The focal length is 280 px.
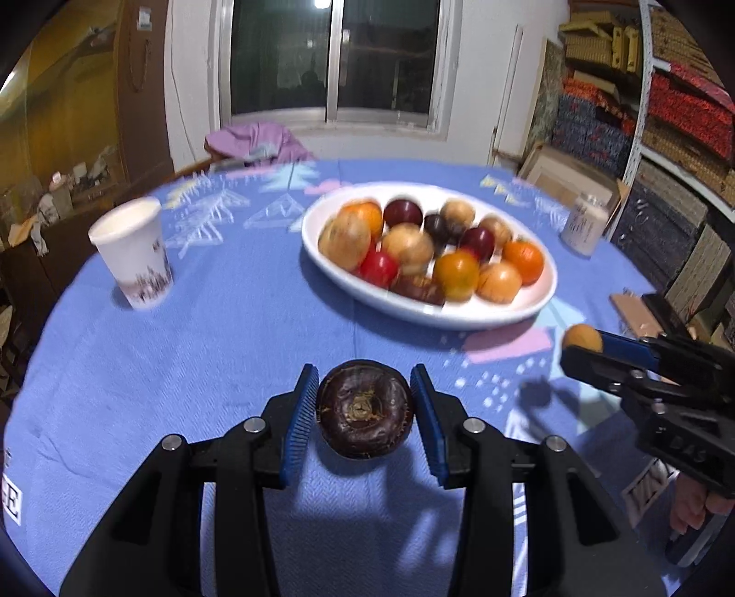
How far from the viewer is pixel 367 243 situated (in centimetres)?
20.4

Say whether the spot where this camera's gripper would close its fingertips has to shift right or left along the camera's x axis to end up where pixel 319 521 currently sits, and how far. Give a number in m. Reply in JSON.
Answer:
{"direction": "left", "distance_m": 0.022}

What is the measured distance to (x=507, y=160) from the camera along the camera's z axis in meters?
1.312

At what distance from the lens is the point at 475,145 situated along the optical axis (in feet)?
4.157

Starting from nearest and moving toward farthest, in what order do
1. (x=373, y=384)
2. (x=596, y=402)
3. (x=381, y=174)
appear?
1. (x=373, y=384)
2. (x=596, y=402)
3. (x=381, y=174)

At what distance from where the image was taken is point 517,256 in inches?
9.12

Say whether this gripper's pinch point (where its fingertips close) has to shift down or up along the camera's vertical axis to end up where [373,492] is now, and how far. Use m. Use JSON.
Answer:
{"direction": "down", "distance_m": 0.063}

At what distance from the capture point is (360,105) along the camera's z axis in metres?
1.166

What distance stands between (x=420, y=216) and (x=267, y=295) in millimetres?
156

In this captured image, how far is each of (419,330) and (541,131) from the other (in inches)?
67.53

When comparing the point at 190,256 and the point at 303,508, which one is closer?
the point at 303,508

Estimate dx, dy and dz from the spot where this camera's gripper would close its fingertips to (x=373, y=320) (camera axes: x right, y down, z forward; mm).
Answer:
(8, -21, 84)

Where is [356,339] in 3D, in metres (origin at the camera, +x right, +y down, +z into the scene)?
(-0.005, 0.026, 0.199)

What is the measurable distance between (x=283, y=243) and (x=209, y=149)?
913 millimetres

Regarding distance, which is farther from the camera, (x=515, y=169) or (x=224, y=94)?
(x=515, y=169)

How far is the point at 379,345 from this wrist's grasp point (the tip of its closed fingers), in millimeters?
68

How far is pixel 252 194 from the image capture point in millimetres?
391

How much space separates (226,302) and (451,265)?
0.185m

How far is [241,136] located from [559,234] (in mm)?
1047

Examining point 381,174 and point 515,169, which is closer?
point 381,174

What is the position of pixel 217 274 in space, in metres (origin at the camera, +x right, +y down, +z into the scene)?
(-0.139, -0.027, 0.246)

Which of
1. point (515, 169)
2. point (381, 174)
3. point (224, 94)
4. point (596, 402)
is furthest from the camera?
point (515, 169)

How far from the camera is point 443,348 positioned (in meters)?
0.199

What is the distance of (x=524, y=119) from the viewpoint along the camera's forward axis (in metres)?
1.133

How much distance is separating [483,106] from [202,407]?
1628mm

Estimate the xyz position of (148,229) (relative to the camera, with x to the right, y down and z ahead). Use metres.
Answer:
(-0.169, -0.058, 0.170)

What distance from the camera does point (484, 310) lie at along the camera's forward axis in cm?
21.9
